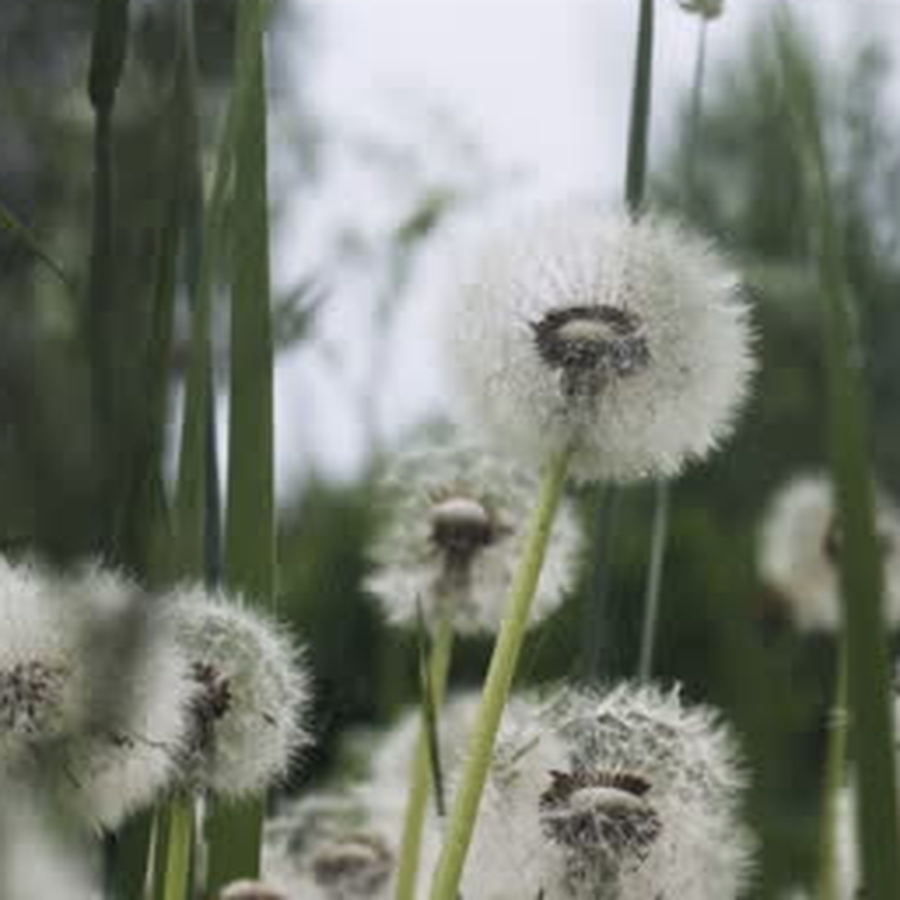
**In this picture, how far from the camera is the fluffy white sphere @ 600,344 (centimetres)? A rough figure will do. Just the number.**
50

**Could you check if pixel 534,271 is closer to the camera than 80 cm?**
yes

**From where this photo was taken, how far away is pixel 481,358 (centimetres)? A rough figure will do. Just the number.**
51

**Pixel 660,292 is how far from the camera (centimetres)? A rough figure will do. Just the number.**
50

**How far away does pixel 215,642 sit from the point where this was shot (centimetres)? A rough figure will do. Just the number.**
47

